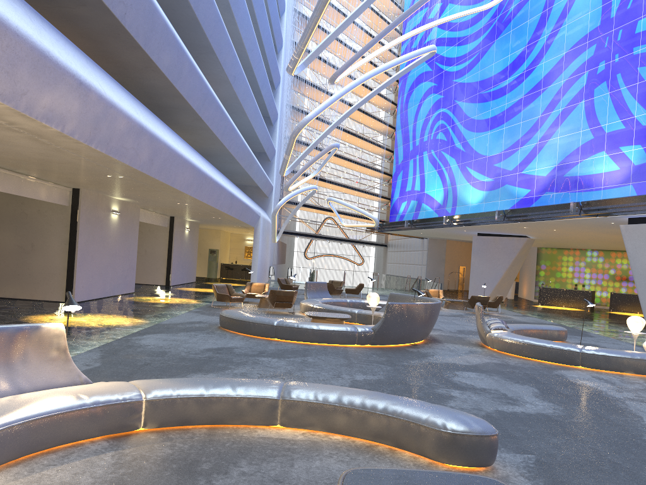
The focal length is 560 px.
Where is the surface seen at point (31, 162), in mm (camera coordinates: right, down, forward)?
(-6245, -2122, 11994)

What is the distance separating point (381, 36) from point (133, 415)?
20137mm

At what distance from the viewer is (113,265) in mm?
19771

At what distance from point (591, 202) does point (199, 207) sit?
48.5 ft

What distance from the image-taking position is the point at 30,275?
55.0ft

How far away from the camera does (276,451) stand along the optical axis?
5160 mm

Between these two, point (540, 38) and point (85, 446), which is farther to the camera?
point (540, 38)

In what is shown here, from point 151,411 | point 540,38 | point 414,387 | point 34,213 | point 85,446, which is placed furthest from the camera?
point 540,38

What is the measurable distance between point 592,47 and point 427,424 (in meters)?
23.8

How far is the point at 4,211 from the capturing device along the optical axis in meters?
16.7

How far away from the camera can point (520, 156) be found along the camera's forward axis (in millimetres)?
27901

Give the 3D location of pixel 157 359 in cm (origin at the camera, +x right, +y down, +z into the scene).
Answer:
(-269, 158, 910)

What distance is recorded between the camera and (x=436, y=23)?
81.2 feet

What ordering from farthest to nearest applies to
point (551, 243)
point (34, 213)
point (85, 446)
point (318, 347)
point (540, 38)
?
point (551, 243)
point (540, 38)
point (34, 213)
point (318, 347)
point (85, 446)

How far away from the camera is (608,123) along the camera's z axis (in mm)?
22589

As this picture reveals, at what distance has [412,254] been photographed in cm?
5156

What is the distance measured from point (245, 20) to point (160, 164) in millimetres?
12920

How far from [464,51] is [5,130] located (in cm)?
3034

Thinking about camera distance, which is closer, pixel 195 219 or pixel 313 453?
pixel 313 453

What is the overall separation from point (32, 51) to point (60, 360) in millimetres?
3991

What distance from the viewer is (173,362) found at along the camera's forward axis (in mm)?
8932

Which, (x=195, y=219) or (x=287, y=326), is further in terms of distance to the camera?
(x=195, y=219)

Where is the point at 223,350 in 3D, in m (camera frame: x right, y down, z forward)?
(-1.84, 1.64, 10.29)
